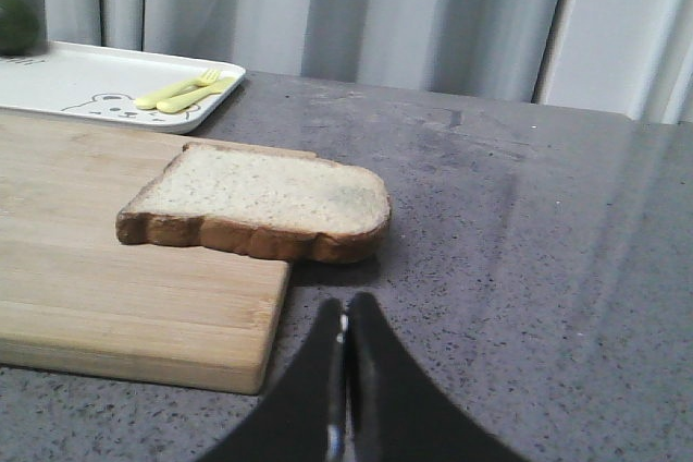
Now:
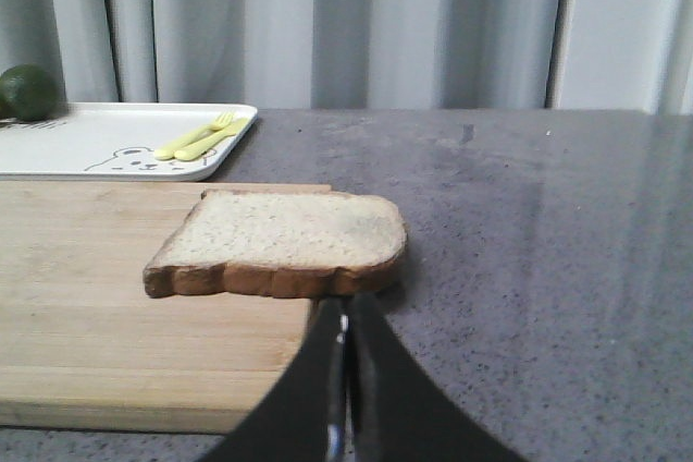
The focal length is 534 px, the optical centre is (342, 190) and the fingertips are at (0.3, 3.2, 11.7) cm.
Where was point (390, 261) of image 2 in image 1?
[372, 233]
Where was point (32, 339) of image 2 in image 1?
out of view
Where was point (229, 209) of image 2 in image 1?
[211, 164]
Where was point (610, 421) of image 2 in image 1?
[572, 409]
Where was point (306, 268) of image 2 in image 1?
[286, 230]
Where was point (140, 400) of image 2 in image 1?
[103, 344]
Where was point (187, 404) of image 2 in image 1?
[152, 353]
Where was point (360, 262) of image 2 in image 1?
[342, 230]
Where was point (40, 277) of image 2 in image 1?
[6, 211]
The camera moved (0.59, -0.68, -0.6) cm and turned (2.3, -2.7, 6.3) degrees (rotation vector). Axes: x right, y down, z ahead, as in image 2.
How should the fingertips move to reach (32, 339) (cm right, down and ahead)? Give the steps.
Same point in image 1: out of view, so can't triangulate
Depth by eye: about 25.4 cm
Right of the camera: about -14.6 cm
Down from the camera: about 7.0 cm
From the fingertips = (right, down, depth) - fingertips = (-14.6, 7.0, 25.4) - (0.3, 3.2, 11.7) = (-14.9, 3.8, 13.7) cm
If I closed now, would that point be between the fingertips? no
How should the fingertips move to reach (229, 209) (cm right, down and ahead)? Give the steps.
Same point in image 1: (211, 164)
Lens distortion: small
Without the rotation = (211, 164) rotated by (-2.3, 2.7, -6.3) degrees = (237, 199)
Disparity in y = 199 - 209 = -10 px
Pixels from centre = 199 - 190 = 9 px
Depth = (focal length * move down - pixels from centre * move ahead) / disparity = (534 * (-0.68) - 9 * (-0.6)) / (-10) = (-363.12 - (-5.4)) / (-10) = -357.72 / (-10) = 35.8 cm
Right of the camera = (x - centre x) * depth / focal length = (229 - 342) * 35.8 / 534 = -7.6 cm
Down from the camera = (y - centre y) * depth / focal length = (209 - 190) * 35.8 / 534 = 1.3 cm
From the fingertips = (right, down, depth) - fingertips = (-7.6, 1.3, 35.8) - (0.3, 3.2, 11.7) = (-7.9, -1.9, 24.1) cm
If I closed now, would that point be between the fingertips? no
